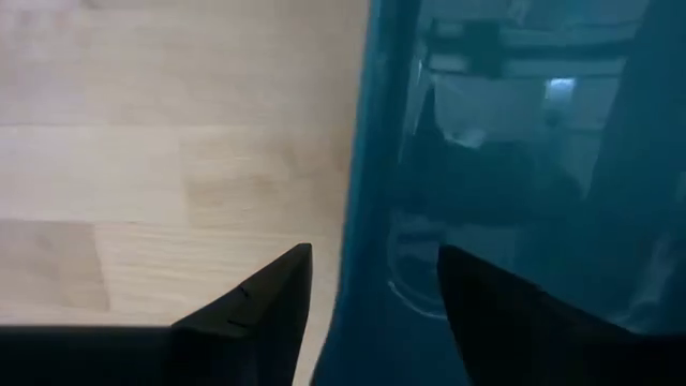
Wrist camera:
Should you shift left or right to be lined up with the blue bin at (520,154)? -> Should be right.
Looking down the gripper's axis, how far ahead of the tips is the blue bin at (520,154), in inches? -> 1.4 inches forward.
